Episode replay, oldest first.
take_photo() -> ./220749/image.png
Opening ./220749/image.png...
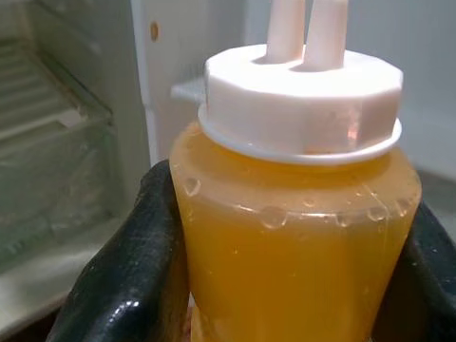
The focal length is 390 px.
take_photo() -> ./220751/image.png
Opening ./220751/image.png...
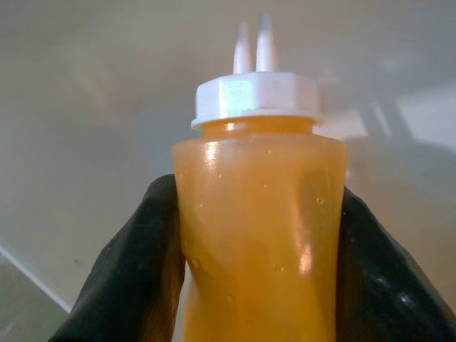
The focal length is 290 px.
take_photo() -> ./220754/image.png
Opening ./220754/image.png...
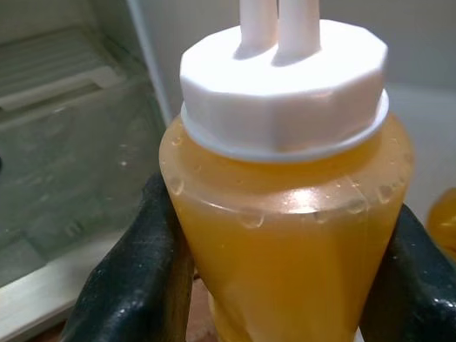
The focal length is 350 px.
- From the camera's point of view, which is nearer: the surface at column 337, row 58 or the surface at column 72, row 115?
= surface at column 337, row 58
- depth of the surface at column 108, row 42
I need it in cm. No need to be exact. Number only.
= 58
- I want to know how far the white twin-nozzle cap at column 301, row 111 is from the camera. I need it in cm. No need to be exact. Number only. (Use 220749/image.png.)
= 6
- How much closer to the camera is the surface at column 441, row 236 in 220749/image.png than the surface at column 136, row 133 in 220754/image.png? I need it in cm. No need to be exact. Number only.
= 44
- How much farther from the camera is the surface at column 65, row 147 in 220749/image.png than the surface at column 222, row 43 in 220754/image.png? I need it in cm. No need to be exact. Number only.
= 48
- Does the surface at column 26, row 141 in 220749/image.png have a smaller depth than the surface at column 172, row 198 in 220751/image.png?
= no
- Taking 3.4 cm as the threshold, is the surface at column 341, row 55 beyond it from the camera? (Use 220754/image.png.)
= yes
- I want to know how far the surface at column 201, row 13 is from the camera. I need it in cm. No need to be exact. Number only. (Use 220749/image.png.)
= 32
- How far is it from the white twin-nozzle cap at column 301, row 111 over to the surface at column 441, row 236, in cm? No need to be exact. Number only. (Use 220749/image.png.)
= 3
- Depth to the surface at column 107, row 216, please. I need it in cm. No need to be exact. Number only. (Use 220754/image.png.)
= 55
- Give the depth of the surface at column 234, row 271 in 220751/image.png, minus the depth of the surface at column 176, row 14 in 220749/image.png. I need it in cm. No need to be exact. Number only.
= -24
